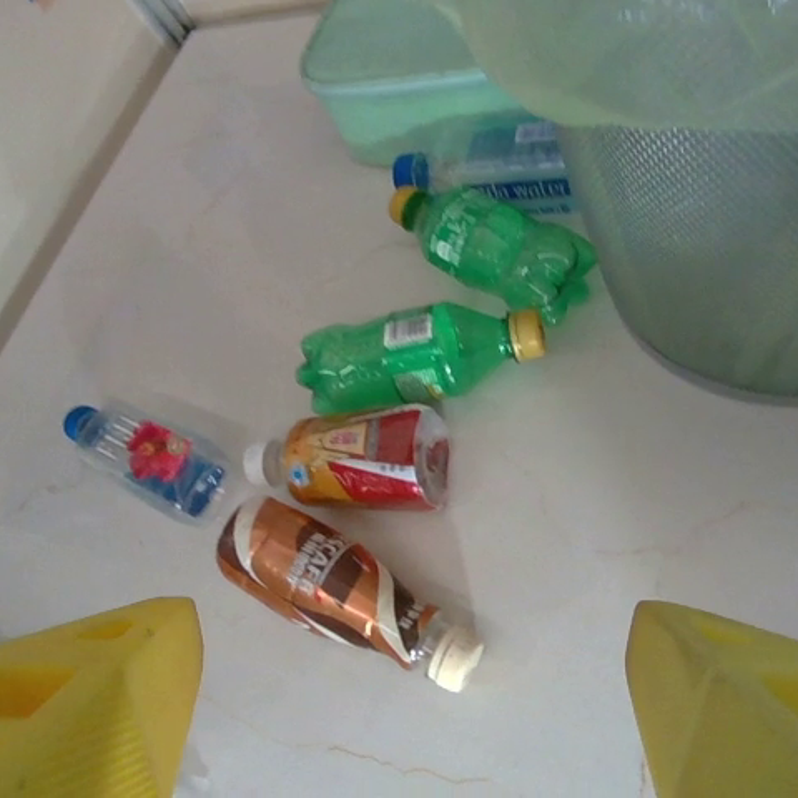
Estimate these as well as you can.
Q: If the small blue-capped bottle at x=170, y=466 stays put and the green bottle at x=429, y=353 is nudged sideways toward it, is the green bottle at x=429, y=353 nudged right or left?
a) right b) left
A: b
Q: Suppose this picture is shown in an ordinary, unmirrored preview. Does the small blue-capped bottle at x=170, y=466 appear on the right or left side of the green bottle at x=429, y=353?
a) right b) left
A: b
